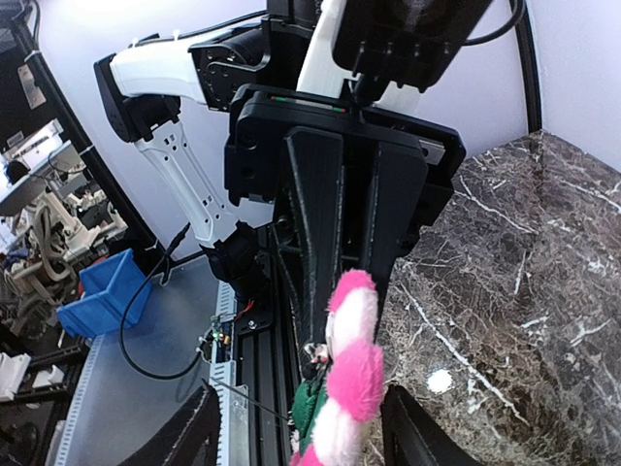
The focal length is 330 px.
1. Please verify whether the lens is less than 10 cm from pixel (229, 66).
No.
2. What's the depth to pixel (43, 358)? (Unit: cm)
From the lens, pixel (43, 358) is about 65.7 cm away.
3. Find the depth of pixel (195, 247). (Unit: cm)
As far as I can tell, pixel (195, 247) is 80.3 cm from the camera.
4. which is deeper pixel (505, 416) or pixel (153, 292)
Of pixel (505, 416) and pixel (153, 292), the one with the larger depth is pixel (153, 292).
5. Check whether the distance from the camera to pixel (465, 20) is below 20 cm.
Yes.
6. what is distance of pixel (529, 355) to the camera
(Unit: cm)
The estimated depth of pixel (529, 355) from the camera is 31.5 cm.
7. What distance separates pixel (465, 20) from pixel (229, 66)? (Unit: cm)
Pixel (465, 20) and pixel (229, 66) are 17.4 cm apart.
